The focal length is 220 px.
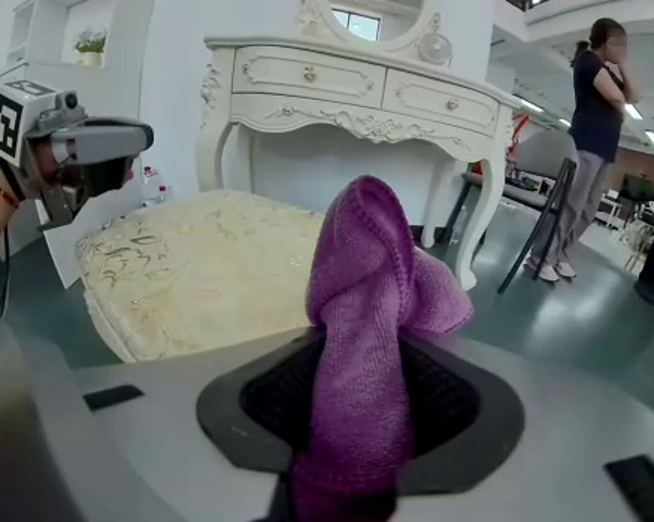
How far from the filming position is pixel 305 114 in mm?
500

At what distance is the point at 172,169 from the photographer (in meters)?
0.945

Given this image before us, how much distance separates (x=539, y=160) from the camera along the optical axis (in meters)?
0.776

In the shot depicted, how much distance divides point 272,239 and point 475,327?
0.797 metres

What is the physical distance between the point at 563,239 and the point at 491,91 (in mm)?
933

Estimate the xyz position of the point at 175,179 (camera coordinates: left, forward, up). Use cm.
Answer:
(75.4, 97.4, 36.3)

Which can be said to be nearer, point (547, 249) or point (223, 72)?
point (223, 72)

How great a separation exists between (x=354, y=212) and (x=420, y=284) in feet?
0.167

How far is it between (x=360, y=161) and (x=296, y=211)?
0.812 metres

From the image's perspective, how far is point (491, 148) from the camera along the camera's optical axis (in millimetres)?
552

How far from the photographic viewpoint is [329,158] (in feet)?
3.158

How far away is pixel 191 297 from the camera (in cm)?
14.4

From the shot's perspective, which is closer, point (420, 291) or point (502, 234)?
point (420, 291)

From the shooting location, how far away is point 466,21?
0.557 metres

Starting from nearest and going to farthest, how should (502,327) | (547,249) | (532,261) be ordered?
(502,327) → (547,249) → (532,261)

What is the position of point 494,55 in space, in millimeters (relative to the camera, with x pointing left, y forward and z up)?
(-2763, 2145, 3369)

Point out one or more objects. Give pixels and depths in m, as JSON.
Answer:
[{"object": "white dressing table", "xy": [359, 96], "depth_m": 0.487}, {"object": "purple knitted cloth", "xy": [365, 324], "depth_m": 0.098}]

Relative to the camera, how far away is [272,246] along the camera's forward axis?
0.691 ft
